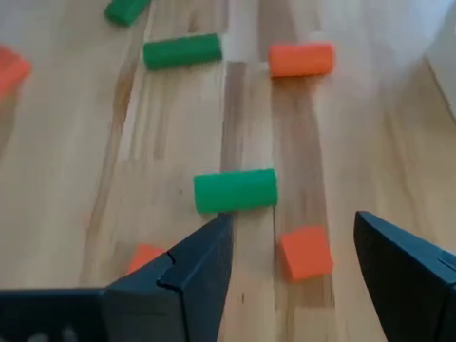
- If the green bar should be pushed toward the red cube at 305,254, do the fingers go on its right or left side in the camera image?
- left
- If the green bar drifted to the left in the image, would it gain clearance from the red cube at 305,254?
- yes
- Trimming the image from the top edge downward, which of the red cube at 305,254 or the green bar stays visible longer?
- the red cube
